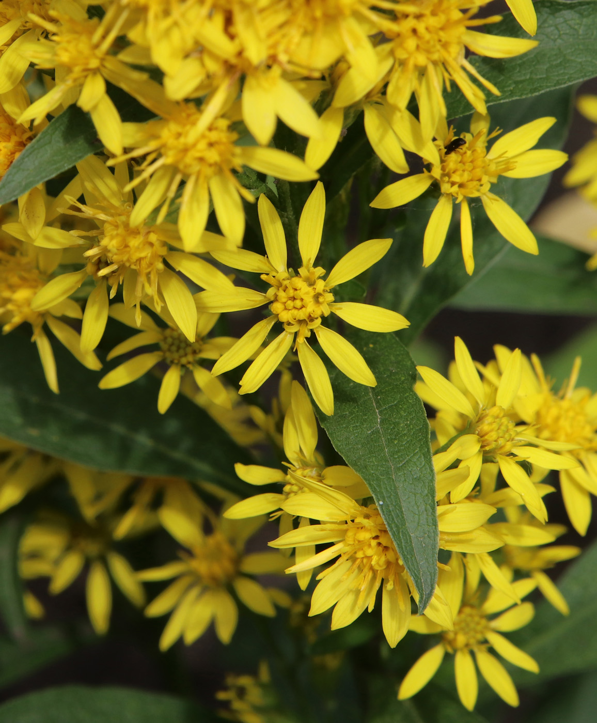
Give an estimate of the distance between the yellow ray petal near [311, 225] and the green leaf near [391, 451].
1.8 centimeters
